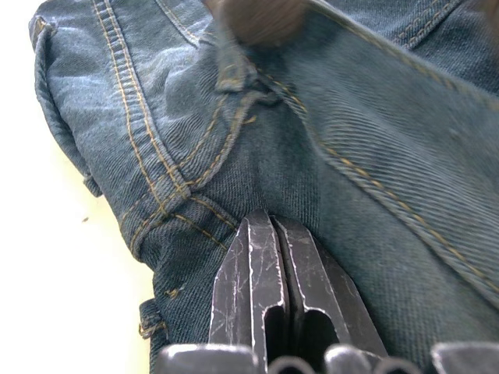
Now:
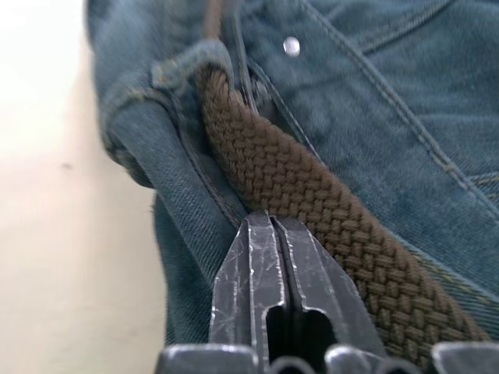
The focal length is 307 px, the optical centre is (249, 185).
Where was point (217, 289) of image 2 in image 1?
on the gripper
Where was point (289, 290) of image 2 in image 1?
on the gripper
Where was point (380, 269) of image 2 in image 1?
moved
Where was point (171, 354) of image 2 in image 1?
on the gripper
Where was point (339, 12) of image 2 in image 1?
out of view
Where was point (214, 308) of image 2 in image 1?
on the gripper
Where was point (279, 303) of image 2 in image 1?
on the gripper
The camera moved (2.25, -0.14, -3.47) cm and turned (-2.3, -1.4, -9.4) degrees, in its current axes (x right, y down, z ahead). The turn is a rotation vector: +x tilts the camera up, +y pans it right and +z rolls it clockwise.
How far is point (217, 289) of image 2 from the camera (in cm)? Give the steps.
Same point in image 1: it moves with the camera, so can't triangulate
Estimated depth ~ 6.2 cm
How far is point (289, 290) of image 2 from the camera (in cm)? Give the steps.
Same point in image 1: it moves with the camera, so can't triangulate
Estimated depth ~ 6.3 cm
